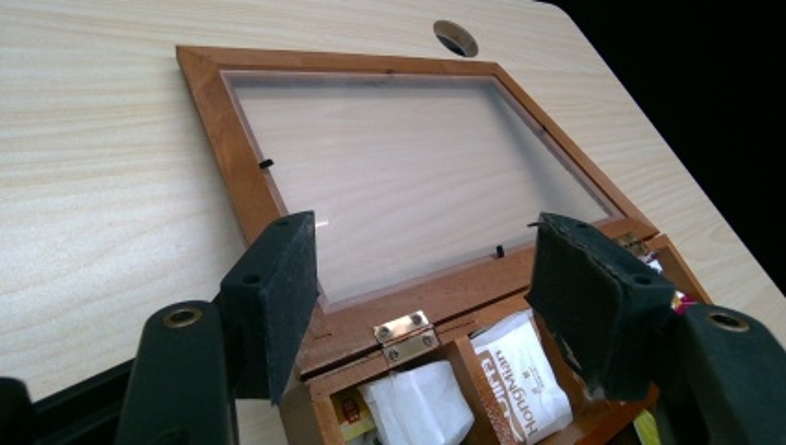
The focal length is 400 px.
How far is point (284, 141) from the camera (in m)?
0.24
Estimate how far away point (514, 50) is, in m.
0.42
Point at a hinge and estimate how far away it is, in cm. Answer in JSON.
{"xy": [408, 336], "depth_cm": 15.4}
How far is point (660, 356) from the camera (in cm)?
6.9
